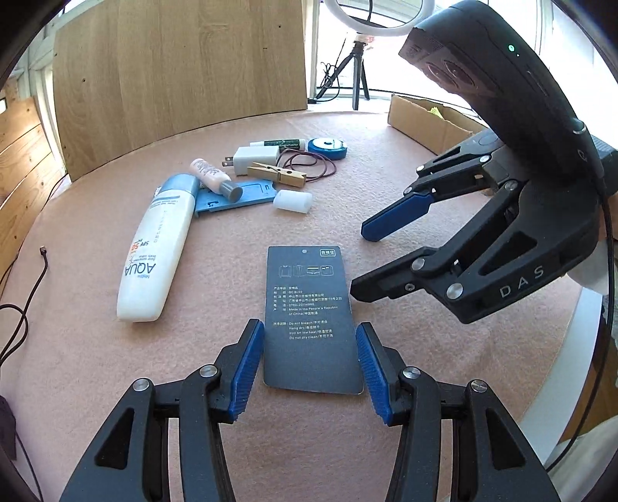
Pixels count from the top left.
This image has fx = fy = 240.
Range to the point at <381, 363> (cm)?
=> about 8.2 cm
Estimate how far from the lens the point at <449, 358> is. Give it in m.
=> about 0.120 m
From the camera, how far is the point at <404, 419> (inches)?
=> about 2.4 in
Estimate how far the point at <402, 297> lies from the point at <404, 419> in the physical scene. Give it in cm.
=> about 9.7 cm
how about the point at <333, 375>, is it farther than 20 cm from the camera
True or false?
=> false
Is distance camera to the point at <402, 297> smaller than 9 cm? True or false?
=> false
